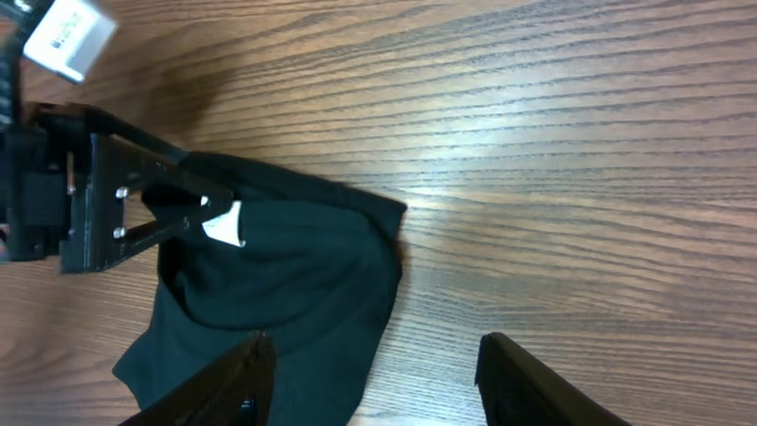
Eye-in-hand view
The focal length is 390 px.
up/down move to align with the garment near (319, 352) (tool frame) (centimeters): down 14
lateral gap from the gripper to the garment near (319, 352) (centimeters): left 4
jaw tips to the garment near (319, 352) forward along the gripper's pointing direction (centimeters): 14
